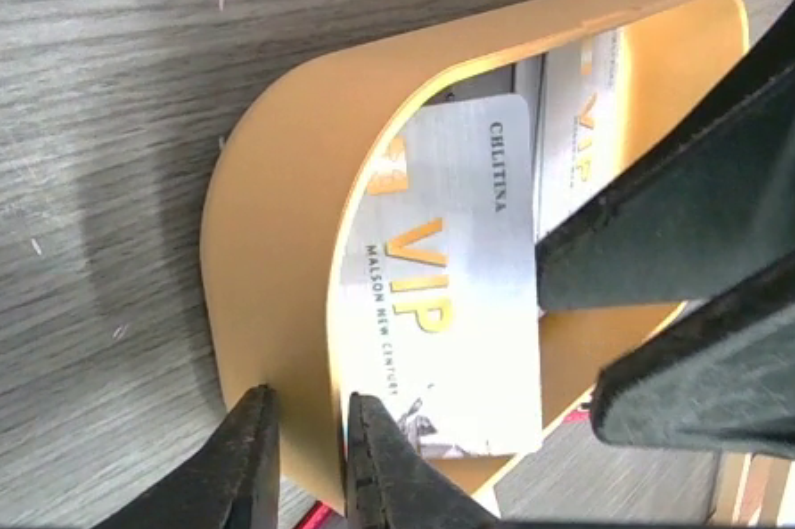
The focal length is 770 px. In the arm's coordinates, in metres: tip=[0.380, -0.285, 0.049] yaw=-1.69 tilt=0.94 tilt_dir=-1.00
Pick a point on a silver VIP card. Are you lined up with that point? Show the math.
Silver VIP card: at (434, 303)
Where the gripper would land if lowered straight down: (210, 358)
Offset right in the picture ≈ 0.030 m
Offset up in the picture ≈ 0.014 m
Picture right, in the arm's axes = (cos(yaw), sin(yaw)) = (cos(-1.69), sin(-1.69)) = (-0.119, -0.993)
Picture up, in the arm's axes = (-sin(yaw), cos(yaw)) = (0.993, -0.119)
Move = offset right × picture right + offset up × picture up = 0.030 × (-0.119, -0.993) + 0.014 × (0.993, -0.119) = (0.010, -0.031) m
New position = tip + move = (0.380, -0.285) + (0.010, -0.031) = (0.390, -0.316) m
Length of the move = √(0.010² + (-0.031)²) = 0.033 m
Lined up (within 0.02 m)? 0.033 ≥ 0.02, so no
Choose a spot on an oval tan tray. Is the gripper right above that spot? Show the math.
Oval tan tray: at (334, 107)
Where the gripper would land if lowered straight down: (210, 358)
Offset right in the picture ≈ 0.005 m
Offset up in the picture ≈ 0.055 m
Picture right, in the arm's axes = (cos(yaw), sin(yaw)) = (cos(-1.69), sin(-1.69)) = (-0.119, -0.993)
Picture up, in the arm's axes = (-sin(yaw), cos(yaw)) = (0.993, -0.119)
Move = offset right × picture right + offset up × picture up = 0.005 × (-0.119, -0.993) + 0.055 × (0.993, -0.119) = (0.054, -0.012) m
New position = tip + move = (0.380, -0.285) + (0.054, -0.012) = (0.434, -0.297) m
Length of the move = √(0.054² + (-0.012)²) = 0.055 m
Lined up (within 0.02 m)? 0.055 ≥ 0.02, so no
